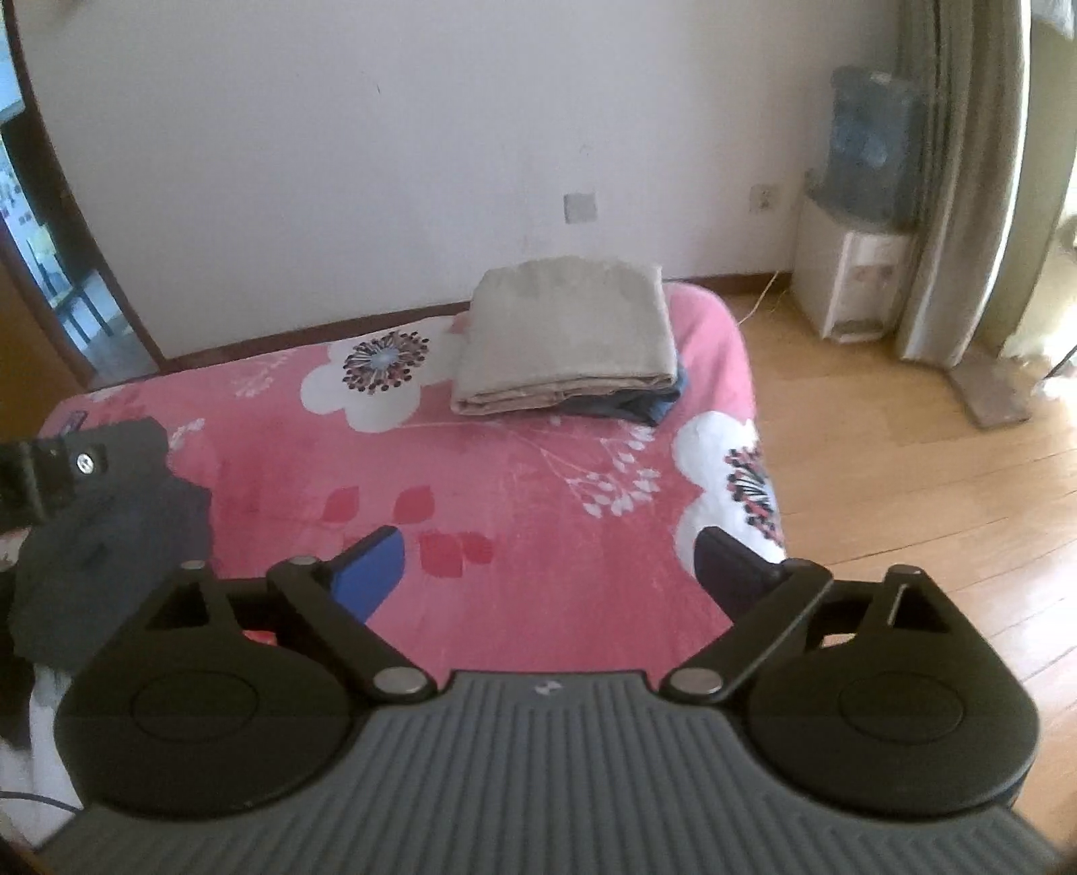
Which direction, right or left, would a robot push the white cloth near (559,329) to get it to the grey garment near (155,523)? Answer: Left
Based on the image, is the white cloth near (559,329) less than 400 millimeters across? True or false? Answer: True
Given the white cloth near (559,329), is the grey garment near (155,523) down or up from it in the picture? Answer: Down
